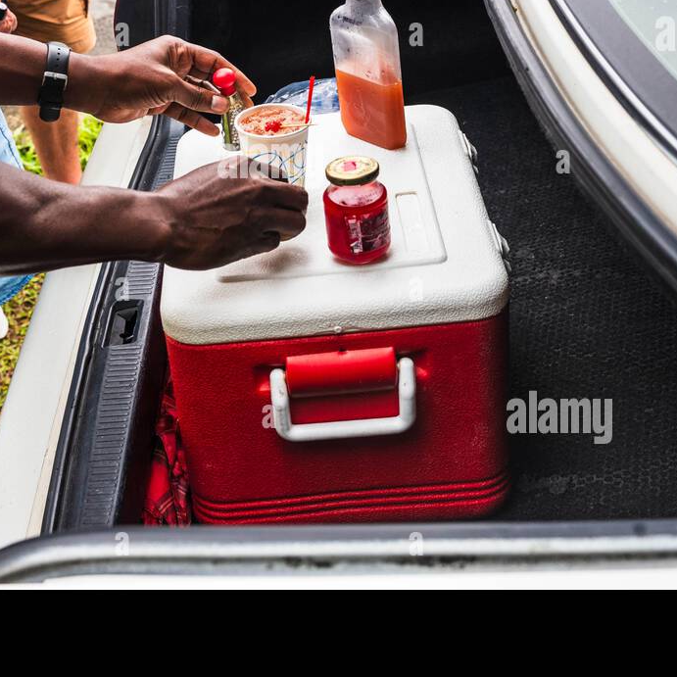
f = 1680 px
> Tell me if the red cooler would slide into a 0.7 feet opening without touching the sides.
no
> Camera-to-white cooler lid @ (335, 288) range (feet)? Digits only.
6.0
